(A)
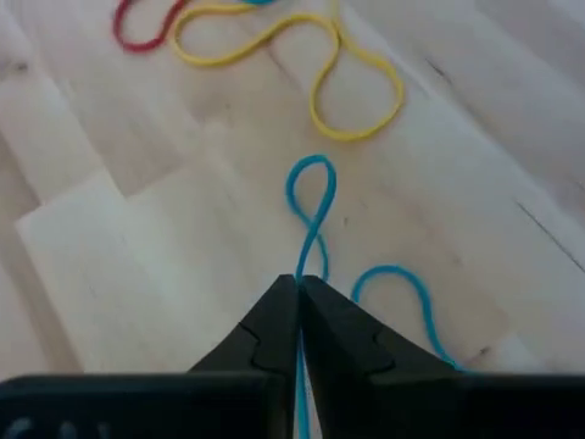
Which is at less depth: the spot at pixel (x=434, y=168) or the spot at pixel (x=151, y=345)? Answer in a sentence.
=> Depth-wise, of the spot at pixel (x=434, y=168) and the spot at pixel (x=151, y=345), the nearer is the spot at pixel (x=151, y=345).
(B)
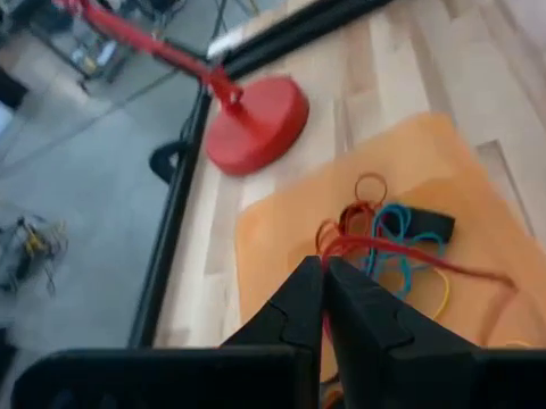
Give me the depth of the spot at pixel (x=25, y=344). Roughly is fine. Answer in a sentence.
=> The distance between the camera and the spot at pixel (x=25, y=344) comes out to 2.19 metres.
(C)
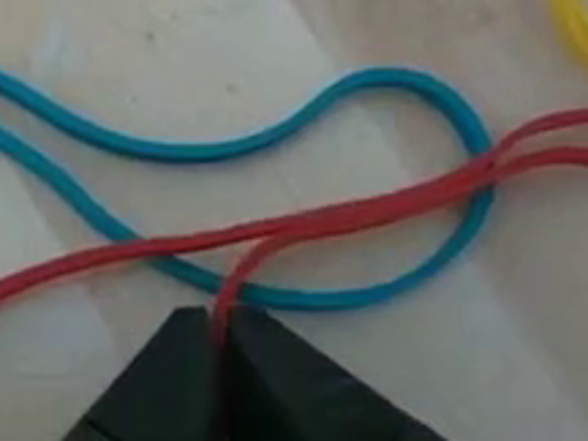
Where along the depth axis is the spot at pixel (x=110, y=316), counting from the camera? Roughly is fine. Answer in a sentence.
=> The camera is separated from the spot at pixel (x=110, y=316) by 0.11 metres.
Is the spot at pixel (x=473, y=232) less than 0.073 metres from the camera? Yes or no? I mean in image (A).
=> no
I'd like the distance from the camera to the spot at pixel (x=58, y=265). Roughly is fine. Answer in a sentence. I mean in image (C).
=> The estimated depth of the spot at pixel (x=58, y=265) from the camera is 0.11 metres.
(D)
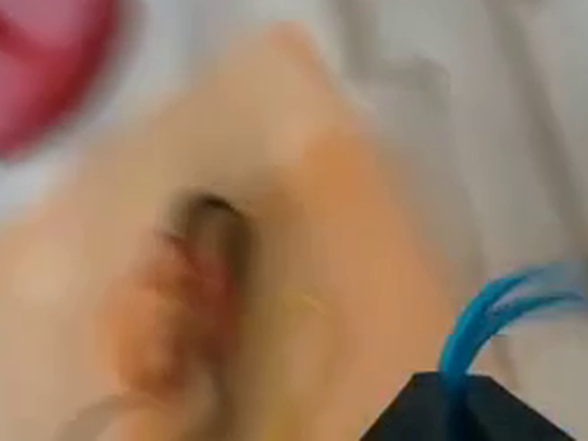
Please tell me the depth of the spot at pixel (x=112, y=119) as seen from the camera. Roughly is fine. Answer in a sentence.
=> From where the picture was taken, the spot at pixel (x=112, y=119) is about 0.45 metres away.
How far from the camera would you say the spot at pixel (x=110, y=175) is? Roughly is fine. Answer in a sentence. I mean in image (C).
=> The spot at pixel (x=110, y=175) sits 0.11 metres from the camera.
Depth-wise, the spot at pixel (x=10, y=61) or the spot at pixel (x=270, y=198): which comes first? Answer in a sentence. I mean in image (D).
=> Between the spot at pixel (x=10, y=61) and the spot at pixel (x=270, y=198), the one that comes first in depth is the spot at pixel (x=270, y=198).
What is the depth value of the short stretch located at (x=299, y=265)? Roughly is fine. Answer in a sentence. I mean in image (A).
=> The distance between the camera and the short stretch located at (x=299, y=265) comes out to 0.15 metres.
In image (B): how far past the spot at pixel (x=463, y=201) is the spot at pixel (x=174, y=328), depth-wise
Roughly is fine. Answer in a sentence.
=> The spot at pixel (x=174, y=328) sits deeper in the scene than the spot at pixel (x=463, y=201), by 0.11 metres.
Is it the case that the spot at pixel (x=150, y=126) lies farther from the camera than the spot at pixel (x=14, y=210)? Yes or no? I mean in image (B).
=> no
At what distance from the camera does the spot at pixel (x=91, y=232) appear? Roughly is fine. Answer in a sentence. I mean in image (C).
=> The distance between the camera and the spot at pixel (x=91, y=232) comes out to 0.11 metres.
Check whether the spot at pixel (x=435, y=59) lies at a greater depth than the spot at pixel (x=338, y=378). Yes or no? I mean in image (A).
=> yes
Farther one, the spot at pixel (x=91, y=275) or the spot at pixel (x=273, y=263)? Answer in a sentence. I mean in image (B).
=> Comparing the spot at pixel (x=91, y=275) with the spot at pixel (x=273, y=263), the object at greater depth is the spot at pixel (x=91, y=275).
